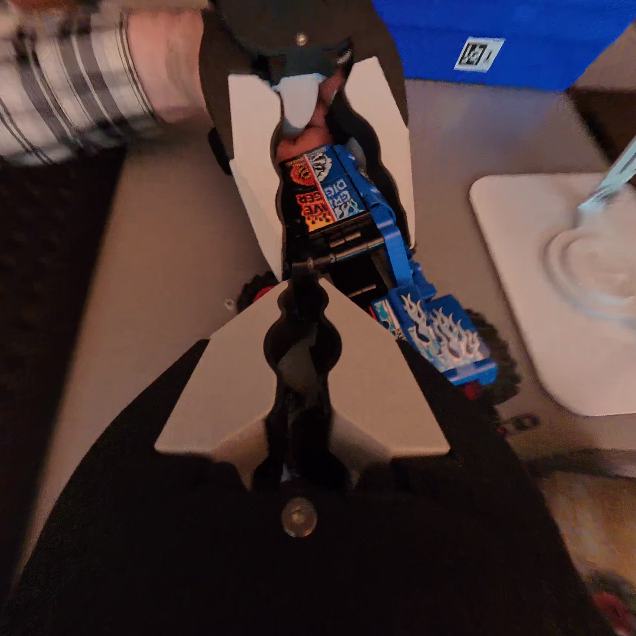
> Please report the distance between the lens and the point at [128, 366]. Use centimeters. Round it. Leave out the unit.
21
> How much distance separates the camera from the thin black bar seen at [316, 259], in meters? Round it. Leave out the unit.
0.14
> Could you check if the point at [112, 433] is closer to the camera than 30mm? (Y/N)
N.
